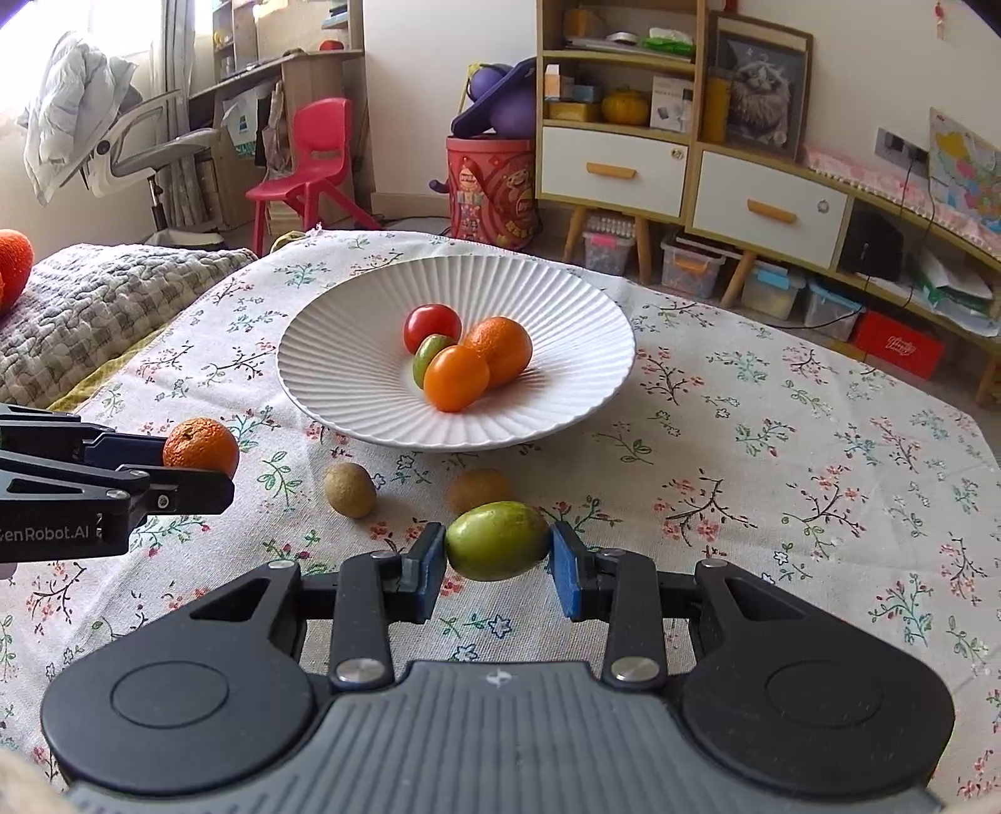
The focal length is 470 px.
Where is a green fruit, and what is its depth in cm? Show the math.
Pixel: (495, 541)
Edges: (486, 505), (508, 577)
Size in pixels = √((508 − 486)² + (577 − 505)²) = 75 px
Actual size ≈ 2.3 cm
Distance from the camera = focal length × actual size ÷ size in pixels = 470 × 2.3 ÷ 75 = 14.4 cm
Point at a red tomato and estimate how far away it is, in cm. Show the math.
Pixel: (425, 320)
Edges: (403, 333), (459, 318)
Size in pixels = √((459 − 403)² + (333 − 318)²) = 58 px
Actual size ≈ 3.7 cm
Distance from the camera = focal length × actual size ÷ size in pixels = 470 × 3.7 ÷ 58 = 30.0 cm
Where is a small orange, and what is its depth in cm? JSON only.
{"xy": [199, 442], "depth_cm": 16.5}
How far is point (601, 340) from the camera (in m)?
0.270
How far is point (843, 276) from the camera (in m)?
0.839
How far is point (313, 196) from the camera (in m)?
1.134
